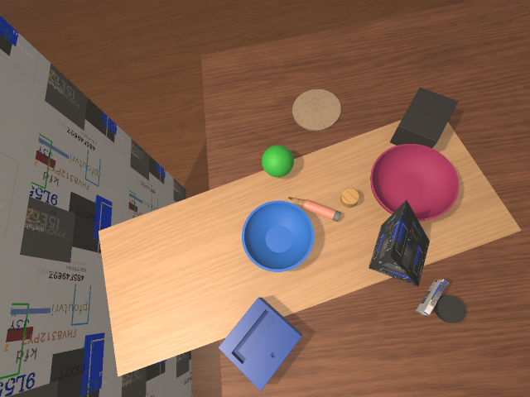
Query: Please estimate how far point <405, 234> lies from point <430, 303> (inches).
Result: 4.6
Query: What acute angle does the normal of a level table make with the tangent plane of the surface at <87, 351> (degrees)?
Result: 0
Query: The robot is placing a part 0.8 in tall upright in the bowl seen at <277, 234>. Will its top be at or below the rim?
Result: Yes.
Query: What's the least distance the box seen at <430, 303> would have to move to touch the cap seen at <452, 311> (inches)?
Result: 0.3
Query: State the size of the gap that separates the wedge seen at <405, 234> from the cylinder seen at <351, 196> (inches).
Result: 2.1
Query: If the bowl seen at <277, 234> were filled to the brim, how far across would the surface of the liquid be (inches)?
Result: 4.2
